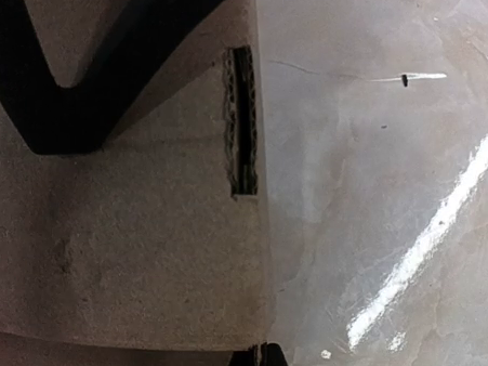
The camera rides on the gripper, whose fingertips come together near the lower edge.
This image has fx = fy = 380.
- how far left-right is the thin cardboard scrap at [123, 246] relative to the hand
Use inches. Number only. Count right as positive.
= -1.1
